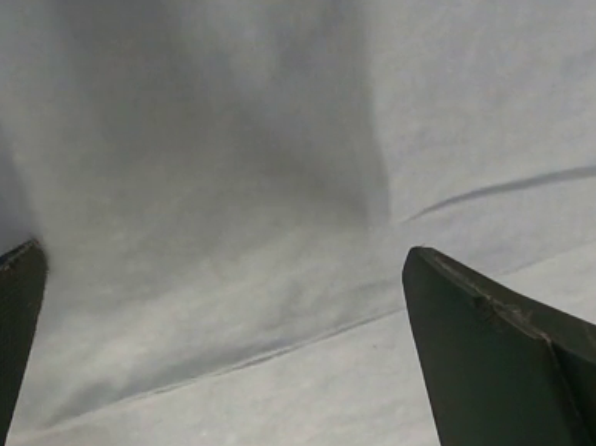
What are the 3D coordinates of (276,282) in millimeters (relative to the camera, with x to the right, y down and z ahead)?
(-6, 17, 174)

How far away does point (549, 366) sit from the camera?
0.289 ft

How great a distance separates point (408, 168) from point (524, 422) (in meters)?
0.081

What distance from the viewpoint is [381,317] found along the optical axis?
19.6 centimetres

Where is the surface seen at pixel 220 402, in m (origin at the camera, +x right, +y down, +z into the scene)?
(-0.025, 0.058, 0.199)

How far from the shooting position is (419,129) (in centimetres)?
15.6

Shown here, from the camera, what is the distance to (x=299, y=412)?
0.214 meters

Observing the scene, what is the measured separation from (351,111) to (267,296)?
0.198 feet

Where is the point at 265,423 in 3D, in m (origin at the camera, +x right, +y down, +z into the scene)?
(-0.012, 0.069, 0.213)

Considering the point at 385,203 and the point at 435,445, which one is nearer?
the point at 385,203

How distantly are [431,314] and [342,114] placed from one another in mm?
51

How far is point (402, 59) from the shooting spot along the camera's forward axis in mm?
143

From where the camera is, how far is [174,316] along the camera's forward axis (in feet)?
0.563

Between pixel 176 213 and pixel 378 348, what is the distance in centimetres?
8.9

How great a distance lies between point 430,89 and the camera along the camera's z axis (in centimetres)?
15.0

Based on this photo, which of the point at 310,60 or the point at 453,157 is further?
the point at 453,157

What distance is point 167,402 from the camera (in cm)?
19.2

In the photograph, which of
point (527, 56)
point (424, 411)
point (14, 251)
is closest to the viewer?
point (14, 251)

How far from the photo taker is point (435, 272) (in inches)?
5.19

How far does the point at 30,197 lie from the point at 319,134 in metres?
0.071

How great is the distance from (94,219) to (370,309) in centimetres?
9.0

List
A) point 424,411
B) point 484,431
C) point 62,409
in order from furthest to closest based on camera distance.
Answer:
1. point 424,411
2. point 62,409
3. point 484,431

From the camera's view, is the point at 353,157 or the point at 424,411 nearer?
the point at 353,157
